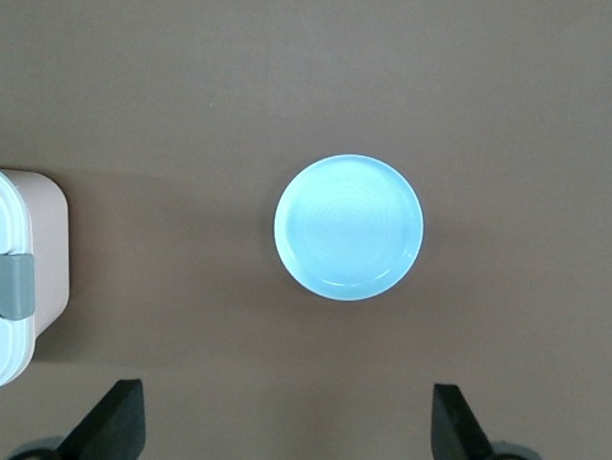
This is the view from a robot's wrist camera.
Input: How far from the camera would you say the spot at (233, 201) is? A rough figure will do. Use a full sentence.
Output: The spot at (233, 201) has a depth from the camera of 0.62 meters.
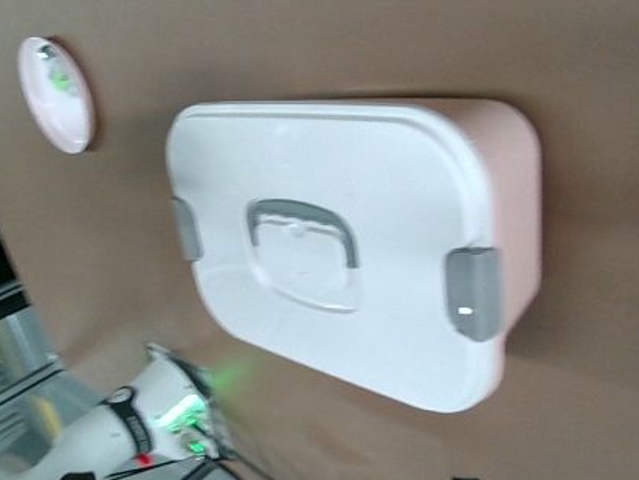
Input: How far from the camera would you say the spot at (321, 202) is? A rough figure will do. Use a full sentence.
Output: The spot at (321, 202) has a depth from the camera of 0.46 meters.
